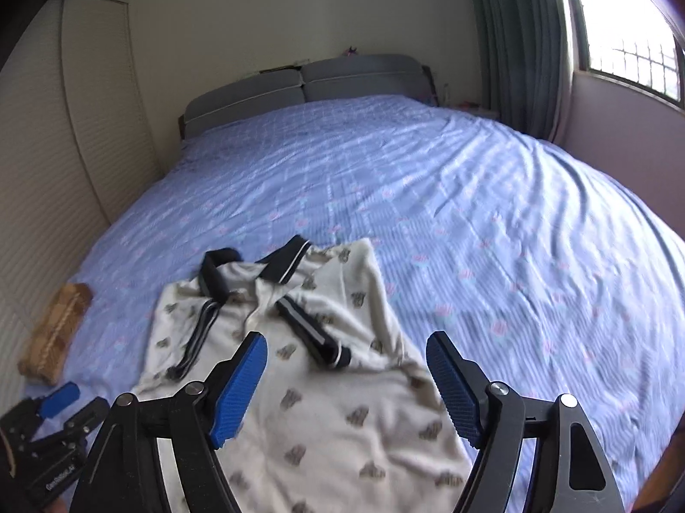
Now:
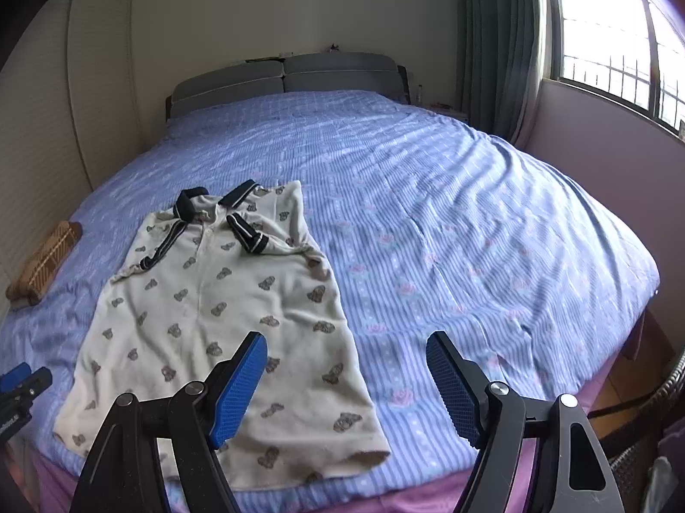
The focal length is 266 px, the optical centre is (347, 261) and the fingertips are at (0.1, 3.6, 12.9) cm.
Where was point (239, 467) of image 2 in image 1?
out of view
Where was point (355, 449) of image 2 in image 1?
out of view
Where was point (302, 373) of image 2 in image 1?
out of view
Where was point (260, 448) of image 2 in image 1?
out of view
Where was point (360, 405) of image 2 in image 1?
out of view
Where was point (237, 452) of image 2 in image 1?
out of view
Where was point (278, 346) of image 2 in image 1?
[390, 506]
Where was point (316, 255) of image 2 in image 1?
[421, 371]
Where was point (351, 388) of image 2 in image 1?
out of view
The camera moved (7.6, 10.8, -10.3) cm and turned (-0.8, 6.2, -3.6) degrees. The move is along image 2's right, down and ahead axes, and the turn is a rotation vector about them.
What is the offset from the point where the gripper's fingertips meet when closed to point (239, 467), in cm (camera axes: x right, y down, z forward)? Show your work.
Match in image 1: out of view, so can't triangulate
Depth: about 15.2 cm
Right of the camera: about -8.7 cm
Down from the camera: about 16.5 cm
From the fingertips = (right, down, depth) - fingertips = (-8.7, 16.5, 15.2) - (0.1, 3.6, 12.9) = (-8.8, 12.9, 2.3) cm
Between the fingers? no
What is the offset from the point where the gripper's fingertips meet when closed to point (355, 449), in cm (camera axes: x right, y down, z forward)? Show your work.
Match in image 1: out of view, so can't triangulate
Depth: about 13.5 cm
Right of the camera: about 0.5 cm
Down from the camera: about 11.7 cm
From the fingertips = (right, down, depth) - fingertips = (0.5, 11.7, 13.5) - (0.1, 3.6, 12.9) = (0.4, 8.1, 0.6) cm
Between the fingers? no
